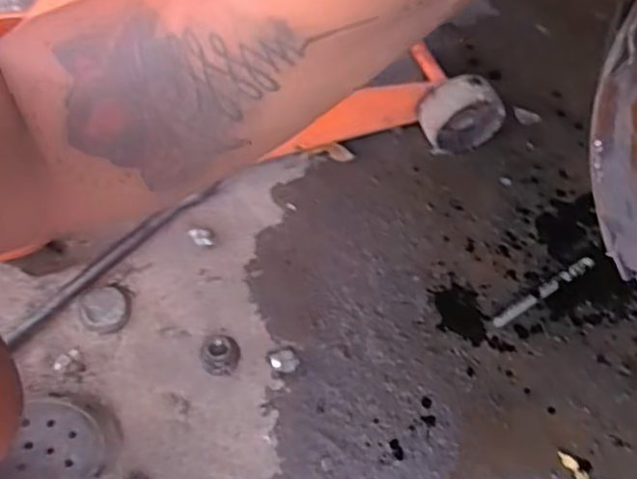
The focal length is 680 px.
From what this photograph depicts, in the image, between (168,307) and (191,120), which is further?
(168,307)

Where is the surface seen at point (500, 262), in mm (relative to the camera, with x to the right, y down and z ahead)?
(207, 26, 775)

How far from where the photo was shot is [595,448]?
2.165 feet

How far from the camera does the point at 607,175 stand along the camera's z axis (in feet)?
0.92

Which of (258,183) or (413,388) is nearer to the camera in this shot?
(413,388)

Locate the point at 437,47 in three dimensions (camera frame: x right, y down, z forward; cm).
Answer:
(17.4, -28.0, 99.5)

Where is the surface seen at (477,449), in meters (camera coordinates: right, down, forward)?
(0.153, 0.203, 0.657)

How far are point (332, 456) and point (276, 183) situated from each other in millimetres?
331

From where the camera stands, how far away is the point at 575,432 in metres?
0.67

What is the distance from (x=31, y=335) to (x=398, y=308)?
1.257ft

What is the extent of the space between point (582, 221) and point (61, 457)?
621mm

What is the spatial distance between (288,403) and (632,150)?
1.548ft

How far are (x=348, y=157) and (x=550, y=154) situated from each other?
0.26m

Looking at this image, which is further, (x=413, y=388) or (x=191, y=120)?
(x=413, y=388)

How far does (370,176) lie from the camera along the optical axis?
829mm

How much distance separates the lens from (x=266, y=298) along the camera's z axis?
735 millimetres

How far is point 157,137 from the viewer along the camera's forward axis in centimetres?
24.5

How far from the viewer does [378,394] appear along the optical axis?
68.4 cm

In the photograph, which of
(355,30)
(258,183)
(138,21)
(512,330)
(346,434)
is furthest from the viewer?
(258,183)

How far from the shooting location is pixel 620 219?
0.937 feet

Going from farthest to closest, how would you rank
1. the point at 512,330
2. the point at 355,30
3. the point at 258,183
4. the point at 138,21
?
the point at 258,183 → the point at 512,330 → the point at 138,21 → the point at 355,30

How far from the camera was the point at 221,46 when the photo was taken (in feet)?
0.72

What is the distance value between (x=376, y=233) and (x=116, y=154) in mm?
549
